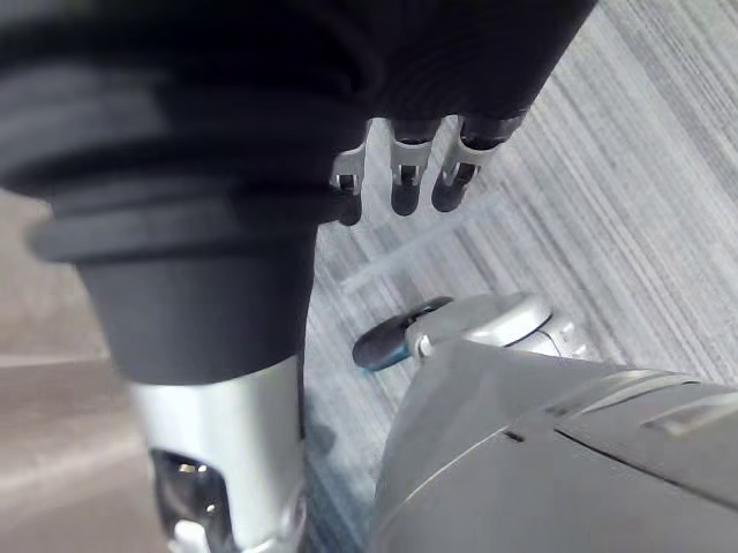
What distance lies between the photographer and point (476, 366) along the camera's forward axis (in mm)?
181

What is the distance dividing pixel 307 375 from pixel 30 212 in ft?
1.308

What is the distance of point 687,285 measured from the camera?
0.509 meters

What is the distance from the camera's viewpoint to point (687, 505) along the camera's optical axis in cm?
6.2

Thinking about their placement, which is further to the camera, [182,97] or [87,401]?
[87,401]

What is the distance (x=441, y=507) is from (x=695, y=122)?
0.703 metres

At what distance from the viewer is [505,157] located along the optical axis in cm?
54.9

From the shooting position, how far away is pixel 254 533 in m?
0.062

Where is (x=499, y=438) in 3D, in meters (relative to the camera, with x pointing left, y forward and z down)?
(-0.046, 0.116, 0.049)

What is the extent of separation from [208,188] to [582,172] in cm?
62.7

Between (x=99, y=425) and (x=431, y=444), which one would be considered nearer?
(x=431, y=444)

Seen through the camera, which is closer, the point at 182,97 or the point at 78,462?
the point at 182,97

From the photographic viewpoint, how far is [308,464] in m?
0.571

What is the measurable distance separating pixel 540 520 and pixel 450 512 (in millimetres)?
28

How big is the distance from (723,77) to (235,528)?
2.658 ft

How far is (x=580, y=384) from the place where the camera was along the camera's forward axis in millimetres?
118

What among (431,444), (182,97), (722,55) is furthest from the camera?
(722,55)

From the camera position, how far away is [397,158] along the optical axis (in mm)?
183

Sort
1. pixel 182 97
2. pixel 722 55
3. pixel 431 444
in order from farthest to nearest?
pixel 722 55 → pixel 431 444 → pixel 182 97

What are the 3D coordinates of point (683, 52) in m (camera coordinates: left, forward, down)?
(-0.492, 0.519, -0.362)

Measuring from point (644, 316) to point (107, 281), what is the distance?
0.652 meters

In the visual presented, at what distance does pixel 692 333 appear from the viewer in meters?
0.506

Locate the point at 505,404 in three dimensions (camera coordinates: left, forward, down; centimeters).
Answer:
(-5.5, 13.2, 4.3)
